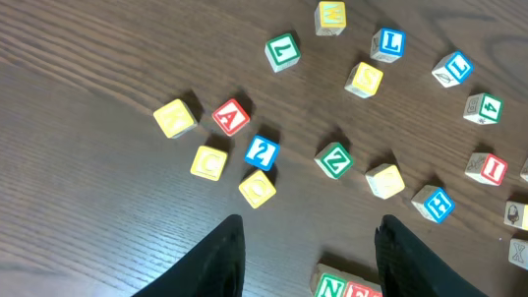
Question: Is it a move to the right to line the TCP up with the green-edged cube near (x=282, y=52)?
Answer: Nope

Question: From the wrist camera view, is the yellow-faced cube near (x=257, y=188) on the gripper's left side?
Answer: Yep

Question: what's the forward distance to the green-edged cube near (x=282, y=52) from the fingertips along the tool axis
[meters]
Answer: 0.278 m

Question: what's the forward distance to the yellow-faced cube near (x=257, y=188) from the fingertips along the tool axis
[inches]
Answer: 7.8 in

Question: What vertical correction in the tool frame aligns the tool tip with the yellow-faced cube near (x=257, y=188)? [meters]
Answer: 0.140 m down

